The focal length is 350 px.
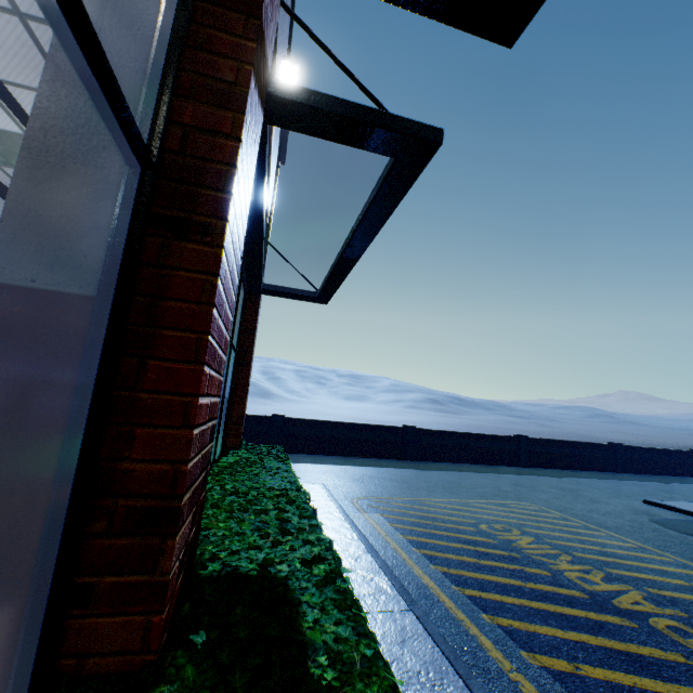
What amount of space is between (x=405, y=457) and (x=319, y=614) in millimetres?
14872

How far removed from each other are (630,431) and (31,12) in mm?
58911

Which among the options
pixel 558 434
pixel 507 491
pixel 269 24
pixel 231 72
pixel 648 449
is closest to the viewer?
pixel 231 72

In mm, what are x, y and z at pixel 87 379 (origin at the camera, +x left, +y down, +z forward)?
(819, 104, 1095)

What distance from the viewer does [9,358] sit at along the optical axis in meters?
1.09

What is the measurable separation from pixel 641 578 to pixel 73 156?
7.68 m

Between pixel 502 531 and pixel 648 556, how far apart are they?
91.7 inches

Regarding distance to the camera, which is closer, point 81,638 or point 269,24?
point 81,638

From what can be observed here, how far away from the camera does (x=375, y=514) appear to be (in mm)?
6969

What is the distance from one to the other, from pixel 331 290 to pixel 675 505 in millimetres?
12235

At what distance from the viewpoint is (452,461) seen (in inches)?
635

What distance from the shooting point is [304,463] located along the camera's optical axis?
39.9ft

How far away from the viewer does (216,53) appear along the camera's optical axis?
1.42 metres

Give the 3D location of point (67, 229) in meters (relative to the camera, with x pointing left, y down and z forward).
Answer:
(0.96, -0.40, 1.19)

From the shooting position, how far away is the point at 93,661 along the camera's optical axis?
103 centimetres

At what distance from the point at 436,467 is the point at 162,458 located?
14.6 metres

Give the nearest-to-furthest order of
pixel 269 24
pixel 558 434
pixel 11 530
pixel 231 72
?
pixel 11 530, pixel 231 72, pixel 269 24, pixel 558 434

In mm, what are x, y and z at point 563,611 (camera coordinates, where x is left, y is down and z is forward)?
(-2482, 3026, 3961)

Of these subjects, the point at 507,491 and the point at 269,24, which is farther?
the point at 507,491

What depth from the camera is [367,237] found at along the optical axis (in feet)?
12.9

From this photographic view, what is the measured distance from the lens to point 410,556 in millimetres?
5109

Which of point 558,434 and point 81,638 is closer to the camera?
point 81,638

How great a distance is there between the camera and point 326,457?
14.2 metres
